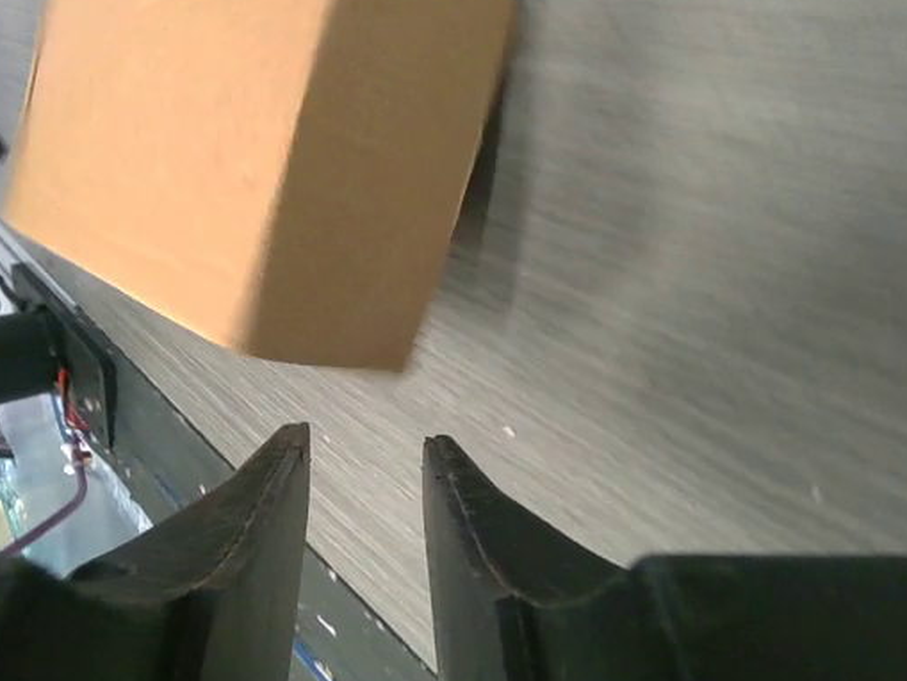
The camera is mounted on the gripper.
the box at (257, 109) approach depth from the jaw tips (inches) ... 2
